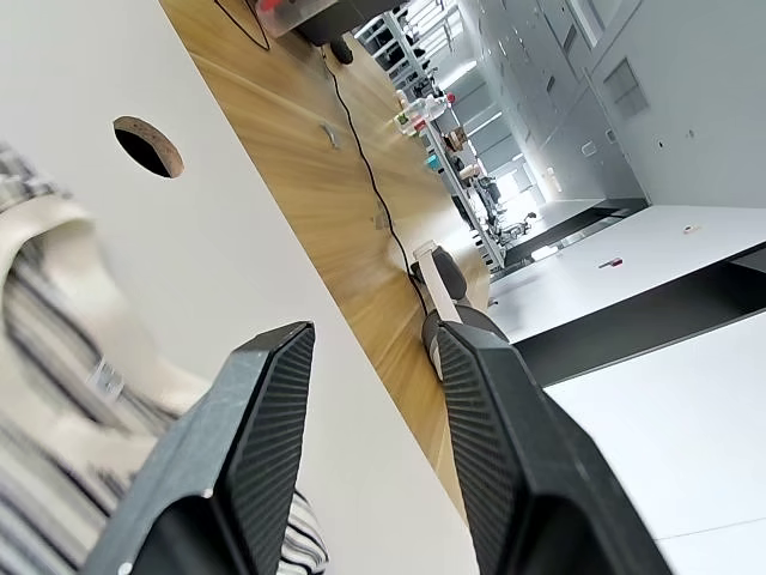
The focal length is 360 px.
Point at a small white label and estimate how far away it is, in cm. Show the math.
Pixel: (104, 380)
Edges: (95, 370), (118, 394)
Apparent span = √((118 - 95)² + (394 - 370)²) = 33 px
Actual span ≈ 1.5 cm
Distance = focal length · actual span / apparent span = 360 · 1.5 / 33 = 16.4 cm
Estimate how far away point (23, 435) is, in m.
0.139
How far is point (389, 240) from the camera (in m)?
0.627
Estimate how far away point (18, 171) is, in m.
0.178
